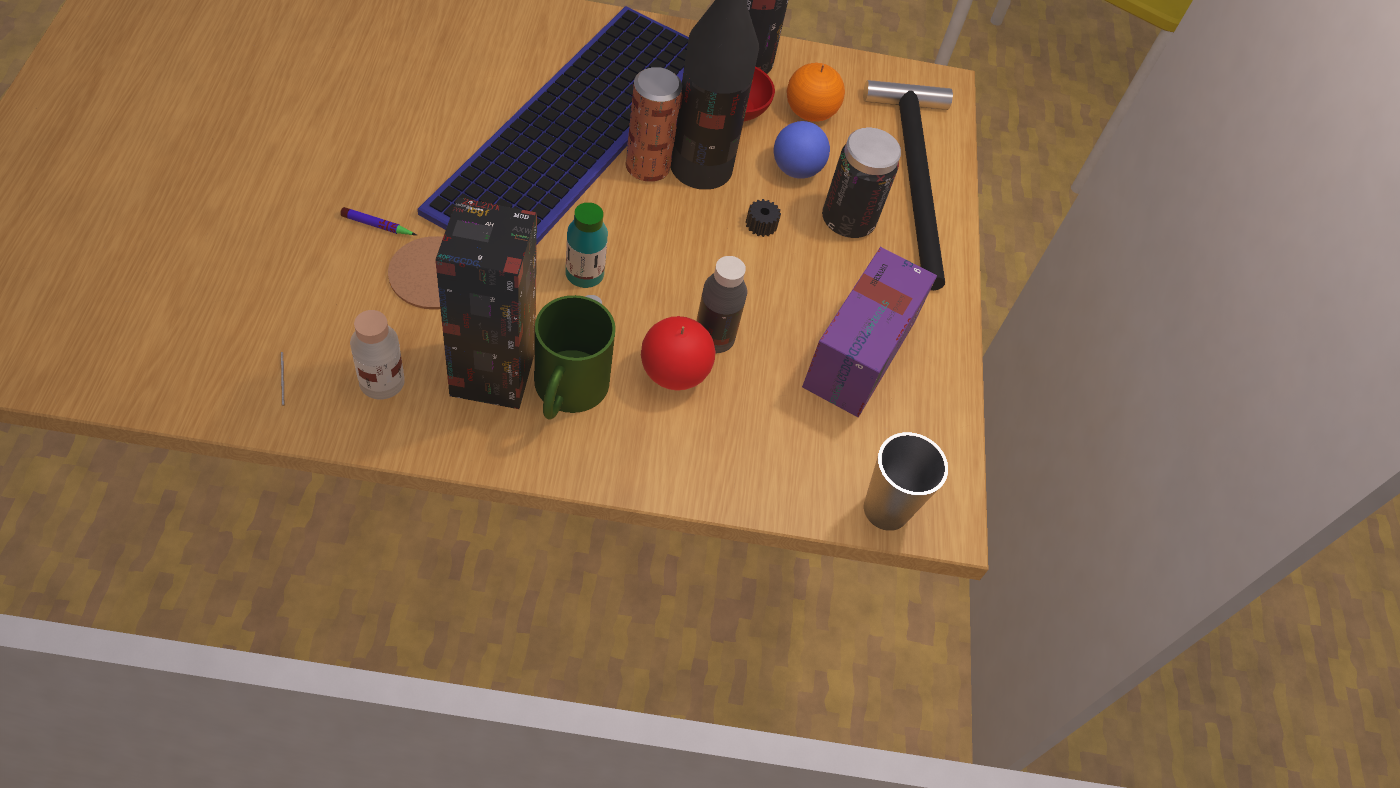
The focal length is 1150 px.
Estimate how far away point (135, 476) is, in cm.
183.8
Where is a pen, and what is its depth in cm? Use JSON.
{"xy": [374, 221], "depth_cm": 125.1}
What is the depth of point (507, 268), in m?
0.978
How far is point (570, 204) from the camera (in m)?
1.303
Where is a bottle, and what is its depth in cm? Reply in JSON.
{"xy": [586, 246], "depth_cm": 119.4}
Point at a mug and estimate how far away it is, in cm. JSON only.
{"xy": [573, 338], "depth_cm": 118.2}
